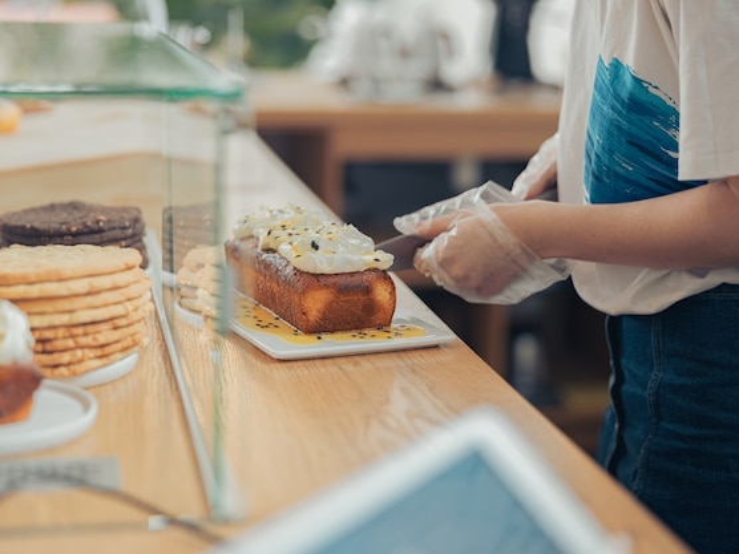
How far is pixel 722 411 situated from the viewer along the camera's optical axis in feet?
4.47

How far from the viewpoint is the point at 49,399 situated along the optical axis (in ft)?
3.47

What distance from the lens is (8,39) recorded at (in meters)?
1.14

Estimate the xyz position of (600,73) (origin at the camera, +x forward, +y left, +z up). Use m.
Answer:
(1.40, -0.28, 0.25)

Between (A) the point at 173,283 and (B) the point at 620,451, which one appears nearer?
(A) the point at 173,283

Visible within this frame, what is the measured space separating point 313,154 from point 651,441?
210 cm

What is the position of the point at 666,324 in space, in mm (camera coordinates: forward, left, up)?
(1394, -364, -59)

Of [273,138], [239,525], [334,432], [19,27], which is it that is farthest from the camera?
[273,138]

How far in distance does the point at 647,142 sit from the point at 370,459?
0.57 m

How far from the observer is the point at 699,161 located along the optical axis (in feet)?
3.84

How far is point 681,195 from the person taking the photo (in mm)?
1234

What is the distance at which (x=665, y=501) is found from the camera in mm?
1429

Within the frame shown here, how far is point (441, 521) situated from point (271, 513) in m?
0.27

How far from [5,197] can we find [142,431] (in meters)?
0.56

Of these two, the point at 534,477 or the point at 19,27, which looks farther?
the point at 19,27

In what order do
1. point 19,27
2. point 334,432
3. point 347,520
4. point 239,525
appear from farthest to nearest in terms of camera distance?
point 19,27 > point 334,432 > point 239,525 > point 347,520

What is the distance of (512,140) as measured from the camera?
10.9 ft

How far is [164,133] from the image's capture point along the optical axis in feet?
4.25

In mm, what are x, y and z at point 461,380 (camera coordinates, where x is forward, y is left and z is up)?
(1172, -95, -107)

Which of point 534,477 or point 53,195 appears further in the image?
point 53,195

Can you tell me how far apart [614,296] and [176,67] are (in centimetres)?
68

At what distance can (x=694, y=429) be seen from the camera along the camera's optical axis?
54.7 inches

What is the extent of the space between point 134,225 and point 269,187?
2.54 ft
